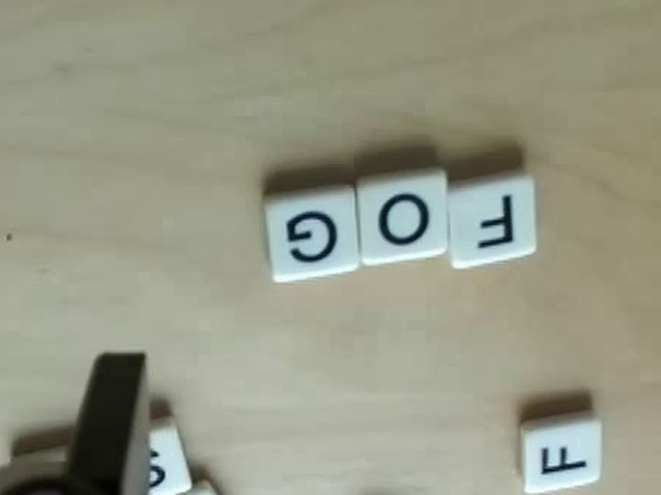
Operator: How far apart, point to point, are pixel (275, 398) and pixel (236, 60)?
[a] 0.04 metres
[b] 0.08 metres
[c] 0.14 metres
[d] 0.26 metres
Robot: [b] 0.08 metres
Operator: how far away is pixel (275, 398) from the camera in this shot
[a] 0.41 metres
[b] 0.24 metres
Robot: [b] 0.24 metres
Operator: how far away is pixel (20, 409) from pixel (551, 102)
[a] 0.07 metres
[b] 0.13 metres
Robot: [b] 0.13 metres
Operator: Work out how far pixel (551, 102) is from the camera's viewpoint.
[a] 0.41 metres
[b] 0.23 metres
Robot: [b] 0.23 metres
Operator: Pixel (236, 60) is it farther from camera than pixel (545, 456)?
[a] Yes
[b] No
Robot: [b] No
